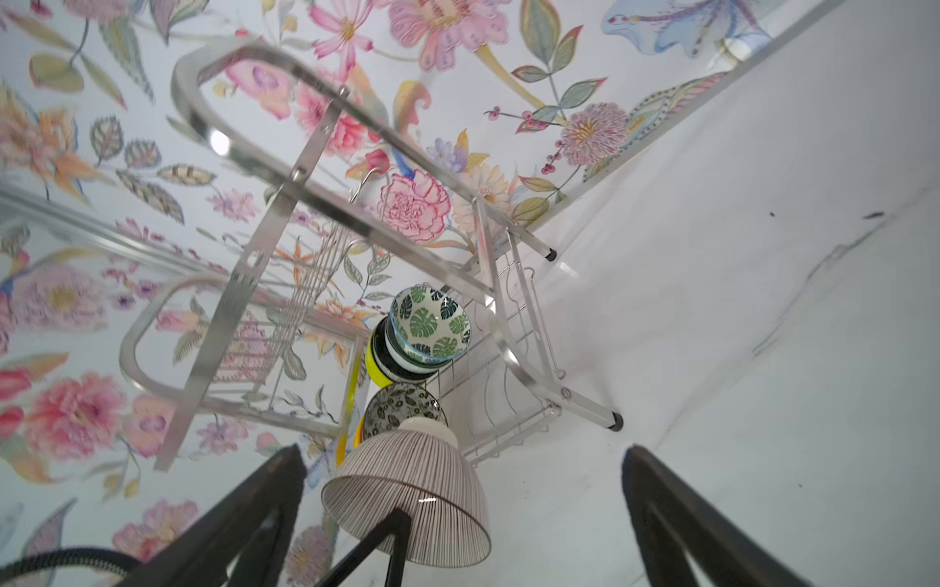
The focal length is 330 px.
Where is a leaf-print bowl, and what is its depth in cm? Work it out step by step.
Position in the image: (432, 327)
Edges: (417, 285), (443, 358)
Apparent size = sqrt((443 - 417)**2 + (358 - 285)**2) = 77 px
Physical size ~ 11.1 cm
Distance from the camera = focal length * physical size / apparent size = 330 * 11.1 / 77 = 47.6 cm
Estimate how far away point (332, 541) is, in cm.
70.6
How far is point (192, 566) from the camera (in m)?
0.059
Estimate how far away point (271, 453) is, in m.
0.704
